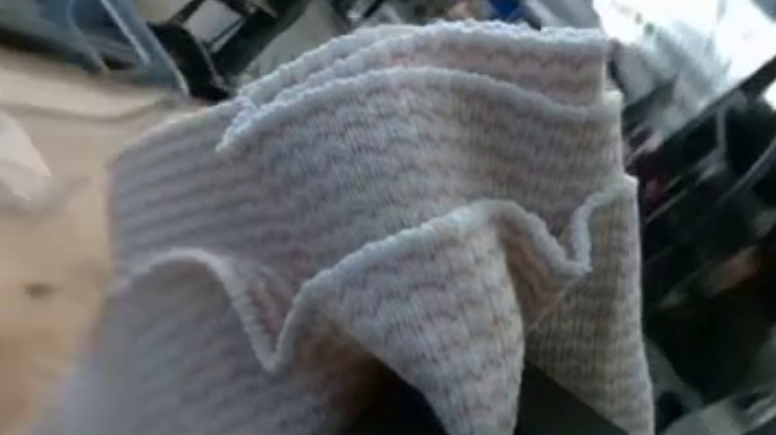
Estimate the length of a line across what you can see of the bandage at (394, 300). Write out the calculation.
Actual span ≈ 8.0 cm
Opposite edges: (108, 216), (647, 376)
Apparent span = √((647 − 108)² + (376 − 216)²) = 562 px
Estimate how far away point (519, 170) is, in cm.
9.1
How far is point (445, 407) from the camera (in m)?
0.080
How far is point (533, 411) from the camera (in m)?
0.082
